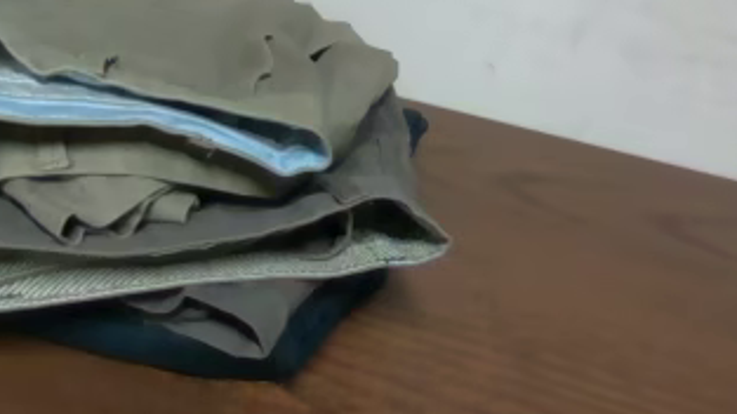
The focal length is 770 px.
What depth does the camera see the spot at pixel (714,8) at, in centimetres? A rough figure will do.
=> 56 cm.
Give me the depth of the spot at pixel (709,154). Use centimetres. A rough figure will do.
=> 62 cm.
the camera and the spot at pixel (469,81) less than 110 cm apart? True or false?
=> True.
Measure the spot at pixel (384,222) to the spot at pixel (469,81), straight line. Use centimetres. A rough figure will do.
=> 32 cm.
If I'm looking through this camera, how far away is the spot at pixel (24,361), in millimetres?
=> 311 mm.
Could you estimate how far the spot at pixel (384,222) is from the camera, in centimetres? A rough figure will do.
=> 32 cm.
